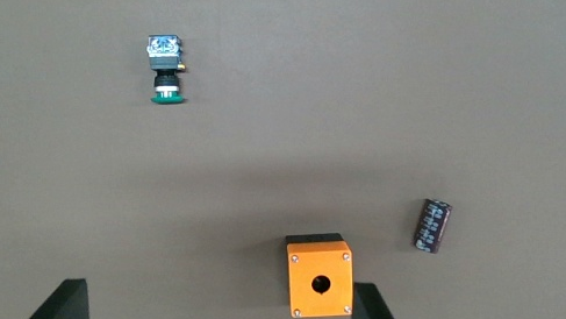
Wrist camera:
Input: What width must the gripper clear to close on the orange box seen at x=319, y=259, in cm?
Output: 7.2
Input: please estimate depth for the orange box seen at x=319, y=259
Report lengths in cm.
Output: 51.4
